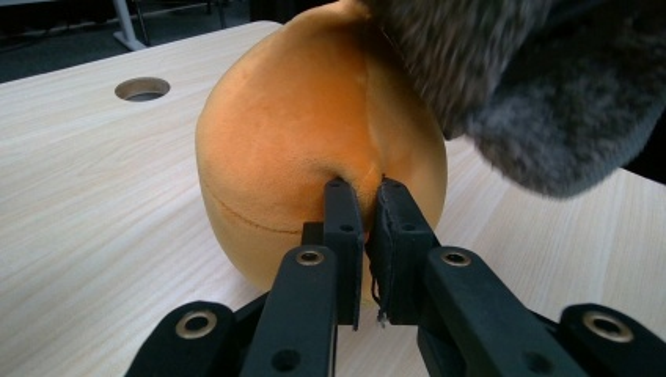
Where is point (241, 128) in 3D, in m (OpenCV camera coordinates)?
(-0.030, -0.020, 0.110)

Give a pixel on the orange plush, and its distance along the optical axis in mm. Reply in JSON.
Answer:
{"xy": [299, 134], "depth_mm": 104}

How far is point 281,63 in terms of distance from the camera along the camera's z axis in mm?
113

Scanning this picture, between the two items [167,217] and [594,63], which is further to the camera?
[167,217]

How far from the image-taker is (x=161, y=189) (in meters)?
0.243

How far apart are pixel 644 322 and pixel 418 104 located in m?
0.218

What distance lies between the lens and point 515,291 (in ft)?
0.715

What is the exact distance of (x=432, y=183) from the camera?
5.23 inches

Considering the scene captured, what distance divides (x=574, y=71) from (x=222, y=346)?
0.112 metres

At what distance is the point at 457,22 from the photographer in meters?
0.092

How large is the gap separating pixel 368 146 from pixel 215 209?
60 millimetres

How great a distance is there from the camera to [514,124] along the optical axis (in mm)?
104

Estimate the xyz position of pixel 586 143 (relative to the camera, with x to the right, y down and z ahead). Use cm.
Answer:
(7.8, -1.4, 10.4)

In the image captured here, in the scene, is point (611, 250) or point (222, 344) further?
point (611, 250)

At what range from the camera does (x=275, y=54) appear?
0.377 ft

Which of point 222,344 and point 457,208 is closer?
point 222,344

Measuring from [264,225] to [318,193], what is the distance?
0.021 m

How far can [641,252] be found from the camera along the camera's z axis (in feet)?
0.844
